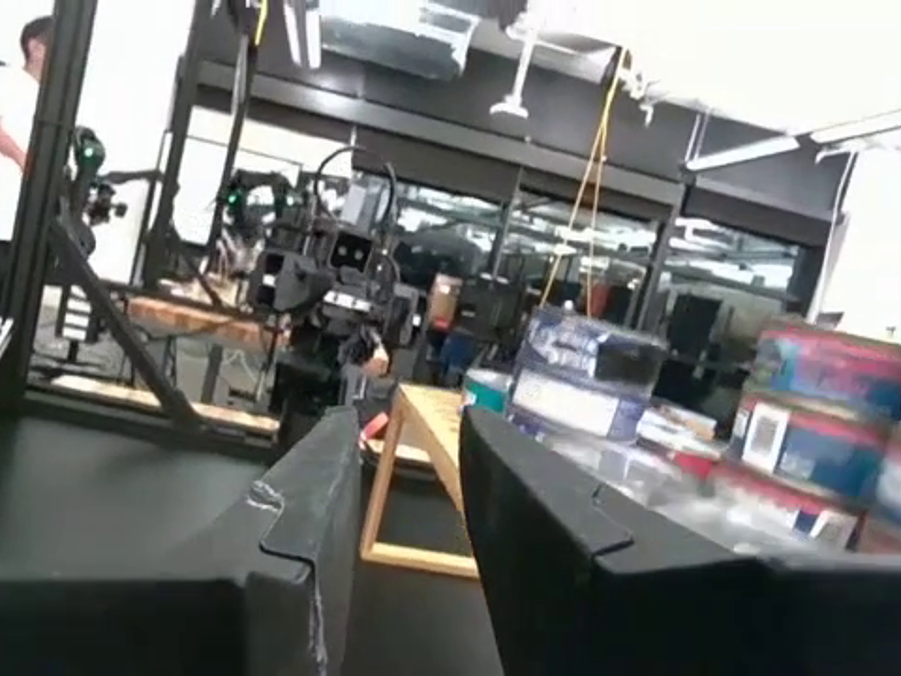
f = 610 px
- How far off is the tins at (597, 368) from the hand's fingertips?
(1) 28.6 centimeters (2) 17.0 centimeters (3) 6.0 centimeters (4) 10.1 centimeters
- 1
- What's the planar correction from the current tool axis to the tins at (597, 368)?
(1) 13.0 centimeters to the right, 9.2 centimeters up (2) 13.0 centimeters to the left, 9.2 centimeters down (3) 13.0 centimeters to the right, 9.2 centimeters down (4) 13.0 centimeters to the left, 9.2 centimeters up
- 3
